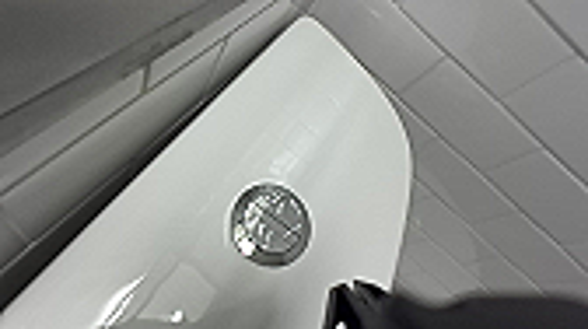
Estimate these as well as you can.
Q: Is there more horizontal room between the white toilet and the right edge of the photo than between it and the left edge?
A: yes
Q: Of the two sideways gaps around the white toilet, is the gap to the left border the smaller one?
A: yes
